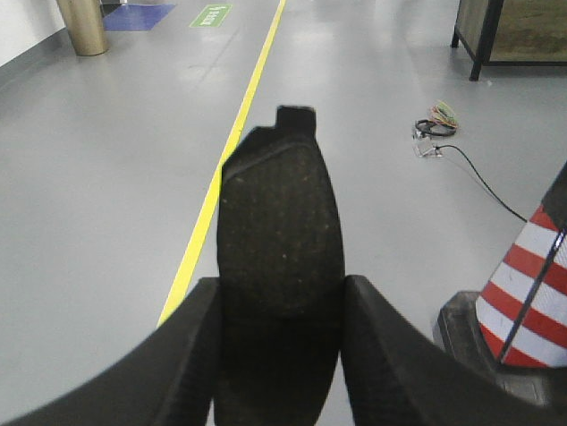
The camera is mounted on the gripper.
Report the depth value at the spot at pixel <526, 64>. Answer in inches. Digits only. 102.8
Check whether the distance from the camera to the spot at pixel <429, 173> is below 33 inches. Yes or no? no
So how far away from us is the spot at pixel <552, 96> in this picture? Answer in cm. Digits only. 247.1
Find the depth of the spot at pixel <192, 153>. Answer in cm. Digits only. 213.1
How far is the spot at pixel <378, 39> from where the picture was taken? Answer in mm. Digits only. 3302
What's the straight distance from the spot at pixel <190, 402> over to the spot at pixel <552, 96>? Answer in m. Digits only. 2.915
